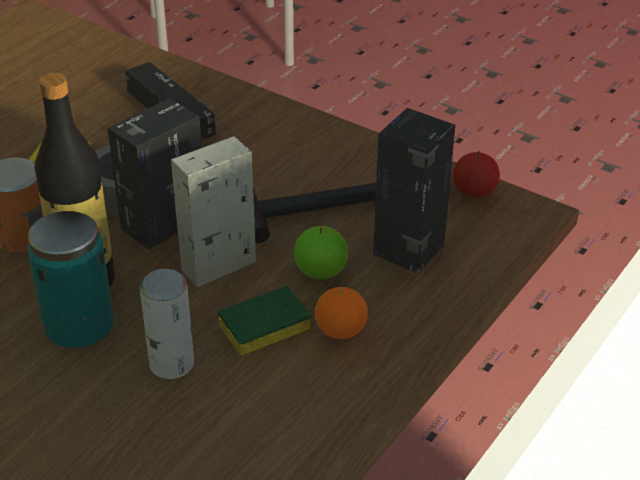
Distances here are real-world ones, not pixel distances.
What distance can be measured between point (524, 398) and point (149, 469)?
138.8 cm

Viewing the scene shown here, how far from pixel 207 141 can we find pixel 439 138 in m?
0.464

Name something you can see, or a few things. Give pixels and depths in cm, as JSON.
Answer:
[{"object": "box", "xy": [163, 87], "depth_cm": 180.1}]

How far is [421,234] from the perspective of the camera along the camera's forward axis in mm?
1481

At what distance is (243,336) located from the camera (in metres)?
1.397

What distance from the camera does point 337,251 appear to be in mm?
1478

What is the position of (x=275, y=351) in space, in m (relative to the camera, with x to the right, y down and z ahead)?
(-0.054, 0.135, 1.412)

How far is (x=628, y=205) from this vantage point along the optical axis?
303.3 cm

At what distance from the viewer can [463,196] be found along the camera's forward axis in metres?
1.654

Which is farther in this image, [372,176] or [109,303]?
[372,176]

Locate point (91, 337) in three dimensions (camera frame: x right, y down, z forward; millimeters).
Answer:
(-276, 118, 1406)

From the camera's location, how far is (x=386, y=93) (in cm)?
345.0

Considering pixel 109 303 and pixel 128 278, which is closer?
pixel 109 303

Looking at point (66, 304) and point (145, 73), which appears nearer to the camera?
point (66, 304)

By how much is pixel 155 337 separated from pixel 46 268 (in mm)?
148

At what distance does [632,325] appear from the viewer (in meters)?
0.868

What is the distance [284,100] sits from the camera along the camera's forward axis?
72.73 inches

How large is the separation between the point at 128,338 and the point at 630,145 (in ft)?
7.087
